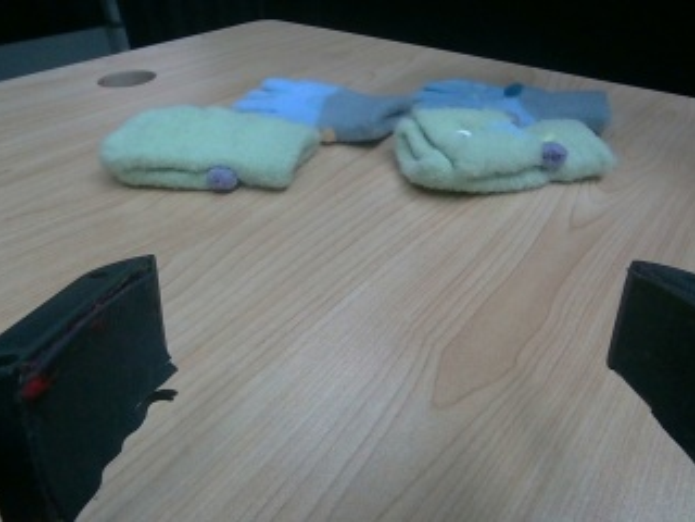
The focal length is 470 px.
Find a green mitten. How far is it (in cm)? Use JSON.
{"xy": [192, 146], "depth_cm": 25.9}
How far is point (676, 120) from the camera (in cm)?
33.4
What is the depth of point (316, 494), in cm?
12.7
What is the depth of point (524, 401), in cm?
15.1
